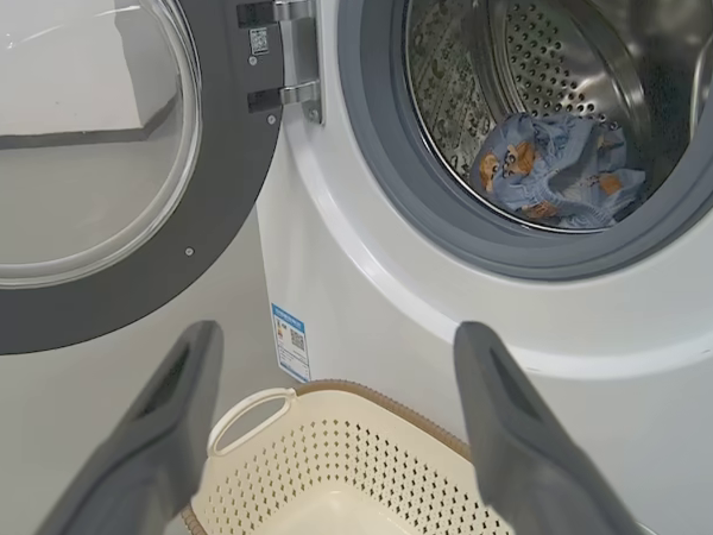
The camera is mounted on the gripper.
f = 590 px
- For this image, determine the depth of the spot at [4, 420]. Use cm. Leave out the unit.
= 73
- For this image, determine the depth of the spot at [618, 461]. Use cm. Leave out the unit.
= 45
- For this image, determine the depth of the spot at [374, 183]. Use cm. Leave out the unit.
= 54
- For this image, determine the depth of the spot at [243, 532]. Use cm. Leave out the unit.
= 58
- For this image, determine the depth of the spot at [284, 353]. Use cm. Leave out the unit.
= 77
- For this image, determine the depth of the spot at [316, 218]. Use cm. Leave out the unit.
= 59
